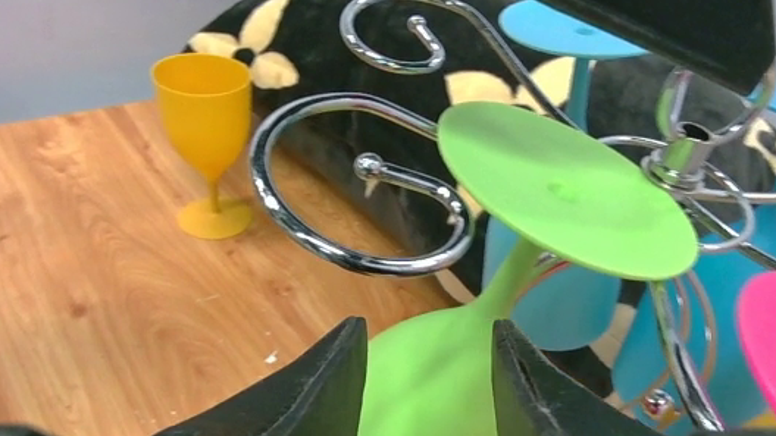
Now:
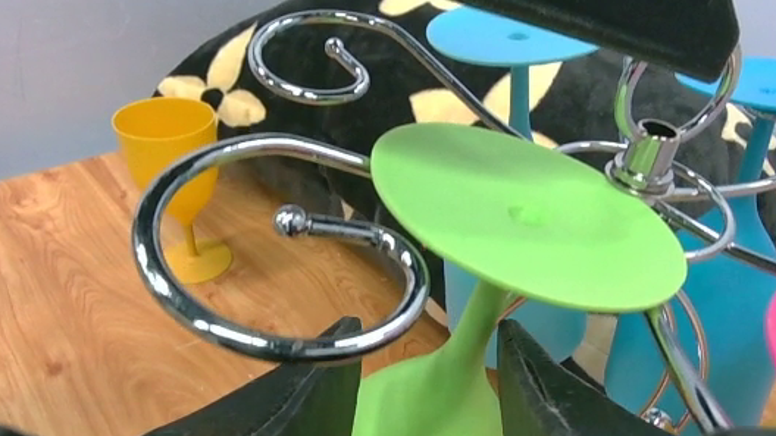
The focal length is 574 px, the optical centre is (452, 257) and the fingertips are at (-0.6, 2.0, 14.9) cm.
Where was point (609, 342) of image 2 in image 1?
[624, 332]
